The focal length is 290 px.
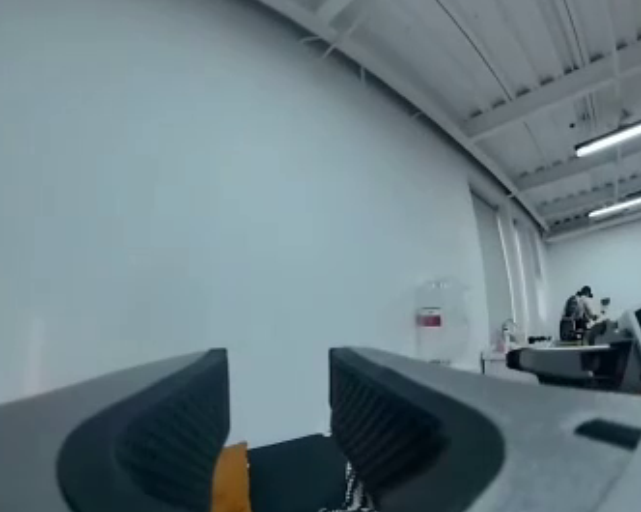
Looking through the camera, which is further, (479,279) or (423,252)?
(479,279)

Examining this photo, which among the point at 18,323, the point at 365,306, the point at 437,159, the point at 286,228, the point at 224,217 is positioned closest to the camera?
the point at 18,323

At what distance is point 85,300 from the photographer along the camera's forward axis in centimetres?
67.8

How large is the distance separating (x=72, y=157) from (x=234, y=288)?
0.70 m

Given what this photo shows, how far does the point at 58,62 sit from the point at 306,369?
4.942ft

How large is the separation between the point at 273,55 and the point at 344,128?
59.3 cm

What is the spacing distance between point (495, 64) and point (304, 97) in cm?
177.2

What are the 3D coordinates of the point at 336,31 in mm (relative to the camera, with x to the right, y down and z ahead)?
(141, -1347, 1467)

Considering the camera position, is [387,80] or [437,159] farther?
[437,159]

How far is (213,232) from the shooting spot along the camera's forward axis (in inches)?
38.69

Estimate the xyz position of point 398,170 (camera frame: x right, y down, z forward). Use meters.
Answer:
(0.550, -0.575, 1.948)

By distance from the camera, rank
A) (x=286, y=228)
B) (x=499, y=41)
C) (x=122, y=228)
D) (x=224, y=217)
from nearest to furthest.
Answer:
1. (x=122, y=228)
2. (x=224, y=217)
3. (x=286, y=228)
4. (x=499, y=41)

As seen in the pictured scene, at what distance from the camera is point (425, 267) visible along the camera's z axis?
6.359 ft

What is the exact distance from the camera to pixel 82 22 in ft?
2.23

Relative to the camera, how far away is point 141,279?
0.80 meters

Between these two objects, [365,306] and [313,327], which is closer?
[313,327]

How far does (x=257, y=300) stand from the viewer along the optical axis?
1.06 m

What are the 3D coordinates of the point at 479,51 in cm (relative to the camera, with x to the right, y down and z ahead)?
(128.5, -150.6, 180.8)

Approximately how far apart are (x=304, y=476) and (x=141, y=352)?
0.73m

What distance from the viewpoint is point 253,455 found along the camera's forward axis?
91.1 cm

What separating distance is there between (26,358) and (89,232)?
1.333 ft

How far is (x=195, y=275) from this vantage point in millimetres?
919

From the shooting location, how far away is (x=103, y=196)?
2.419 ft
